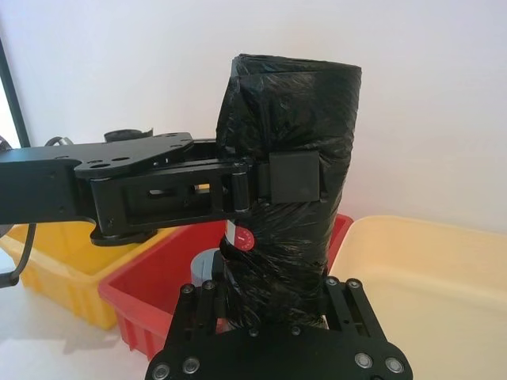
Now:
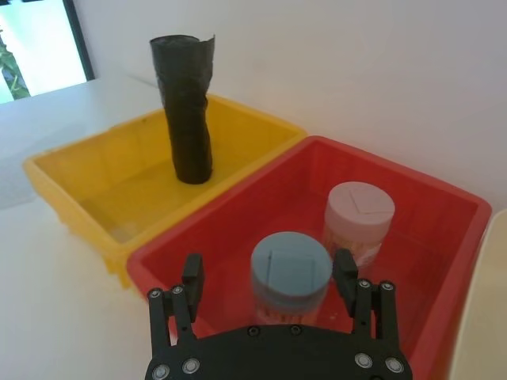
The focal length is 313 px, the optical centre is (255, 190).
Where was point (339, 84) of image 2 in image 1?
hidden
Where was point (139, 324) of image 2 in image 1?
[106, 345]
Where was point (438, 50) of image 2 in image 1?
hidden
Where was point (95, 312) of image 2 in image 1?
[66, 344]
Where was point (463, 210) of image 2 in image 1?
[338, 225]
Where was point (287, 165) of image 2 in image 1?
hidden
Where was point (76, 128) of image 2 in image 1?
hidden
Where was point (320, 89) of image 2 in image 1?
hidden
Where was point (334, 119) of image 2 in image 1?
hidden
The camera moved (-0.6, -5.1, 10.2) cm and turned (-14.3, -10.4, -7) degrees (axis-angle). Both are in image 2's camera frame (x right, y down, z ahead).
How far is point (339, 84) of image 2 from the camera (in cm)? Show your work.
In image 1: hidden, so can't triangulate
Depth by eye ≈ 34.6 cm
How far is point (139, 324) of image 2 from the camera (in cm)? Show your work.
In image 1: (106, 345)
Lens distortion: small
Without the rotation = (106, 345) rotated by (14.3, 10.4, 7) degrees = (169, 237)
Parallax in y = 237 - 324 = -87 px
Pixels from centre = 237 - 190 = 47 px
Depth = (focal length · move down - pixels from centre · move ahead) / parallax = (313 · (-5.1) - 47 · 10.2) / (-87) = (-1596.3 - 479.4) / (-87) = -2075.7 / (-87) = 23.9 cm
